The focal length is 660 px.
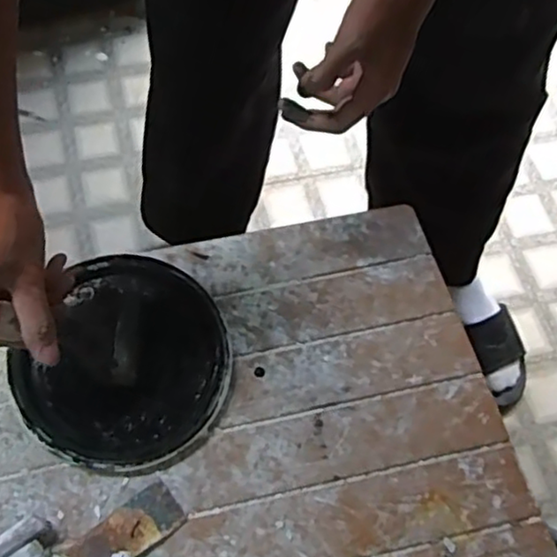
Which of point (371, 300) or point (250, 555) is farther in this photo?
point (371, 300)

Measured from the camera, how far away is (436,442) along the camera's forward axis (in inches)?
21.59

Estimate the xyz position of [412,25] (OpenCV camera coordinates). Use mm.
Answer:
(93, -180, 481)

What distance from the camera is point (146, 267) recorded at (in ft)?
1.88

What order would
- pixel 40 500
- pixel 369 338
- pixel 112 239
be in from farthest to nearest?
pixel 112 239, pixel 369 338, pixel 40 500

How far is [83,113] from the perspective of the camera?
119.9 cm

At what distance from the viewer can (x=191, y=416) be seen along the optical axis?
51.8 cm

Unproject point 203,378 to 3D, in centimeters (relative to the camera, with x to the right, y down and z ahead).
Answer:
(-6.2, 8.0, 53.5)

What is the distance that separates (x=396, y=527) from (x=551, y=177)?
0.92 metres

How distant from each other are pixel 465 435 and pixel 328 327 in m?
0.14

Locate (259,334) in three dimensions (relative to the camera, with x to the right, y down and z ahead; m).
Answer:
(-0.018, 0.047, 0.570)

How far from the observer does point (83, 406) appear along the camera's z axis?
0.51 m

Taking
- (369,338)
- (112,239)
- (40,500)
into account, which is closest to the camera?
(40,500)

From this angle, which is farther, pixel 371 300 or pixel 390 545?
pixel 371 300

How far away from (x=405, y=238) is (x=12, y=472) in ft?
1.28

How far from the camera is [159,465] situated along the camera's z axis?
509 millimetres

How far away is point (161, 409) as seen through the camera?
51.6 cm

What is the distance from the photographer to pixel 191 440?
1.705ft

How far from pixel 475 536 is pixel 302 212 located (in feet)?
2.40

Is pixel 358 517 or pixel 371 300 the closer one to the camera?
pixel 358 517

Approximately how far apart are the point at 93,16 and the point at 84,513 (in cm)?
106.7

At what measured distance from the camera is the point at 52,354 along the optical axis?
0.43 meters

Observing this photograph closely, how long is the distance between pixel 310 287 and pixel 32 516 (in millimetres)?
290
